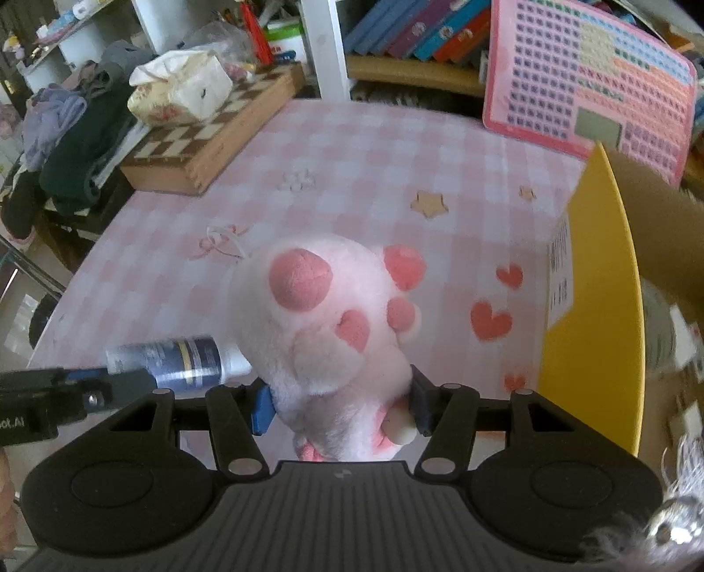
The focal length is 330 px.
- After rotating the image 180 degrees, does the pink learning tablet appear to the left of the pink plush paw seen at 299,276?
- yes
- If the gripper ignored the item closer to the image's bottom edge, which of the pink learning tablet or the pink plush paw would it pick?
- the pink learning tablet
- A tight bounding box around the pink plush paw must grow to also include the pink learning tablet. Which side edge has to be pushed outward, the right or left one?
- right
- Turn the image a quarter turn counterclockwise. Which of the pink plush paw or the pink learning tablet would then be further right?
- the pink plush paw
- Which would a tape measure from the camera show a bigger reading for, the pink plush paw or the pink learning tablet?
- the pink learning tablet
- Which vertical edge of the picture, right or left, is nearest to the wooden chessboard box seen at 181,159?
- left
